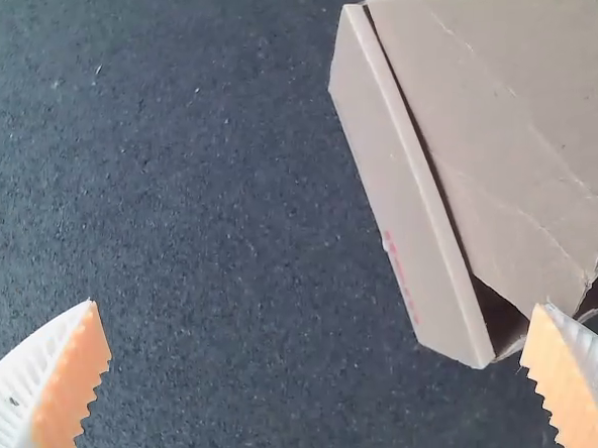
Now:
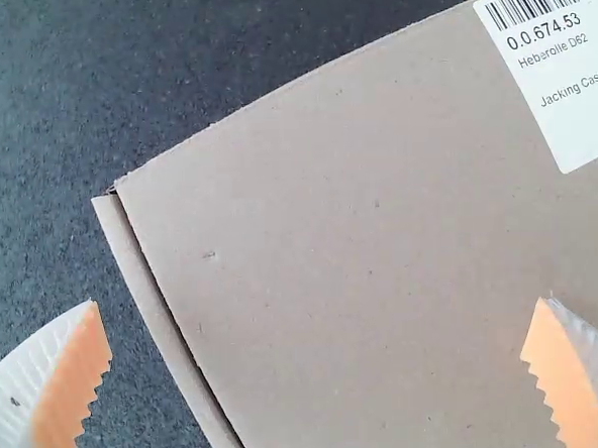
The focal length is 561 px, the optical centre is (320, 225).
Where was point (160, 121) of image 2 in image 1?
[296, 16]
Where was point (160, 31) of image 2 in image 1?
out of view
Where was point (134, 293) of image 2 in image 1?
[372, 69]
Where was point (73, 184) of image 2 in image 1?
[206, 48]
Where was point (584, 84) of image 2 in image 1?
out of view
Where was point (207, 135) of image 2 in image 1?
out of view
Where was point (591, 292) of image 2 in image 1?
out of view
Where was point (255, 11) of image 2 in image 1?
out of view
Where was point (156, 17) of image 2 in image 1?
out of view
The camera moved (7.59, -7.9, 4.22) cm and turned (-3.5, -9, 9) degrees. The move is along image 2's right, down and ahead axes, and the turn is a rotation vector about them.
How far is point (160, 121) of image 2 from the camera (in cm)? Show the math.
In image 1: (296, 16)
Lens distortion: too large to triangulate
Depth ~ 21.5 cm
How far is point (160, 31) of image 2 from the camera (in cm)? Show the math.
In image 1: out of view, so can't triangulate
Depth ~ 21.7 cm
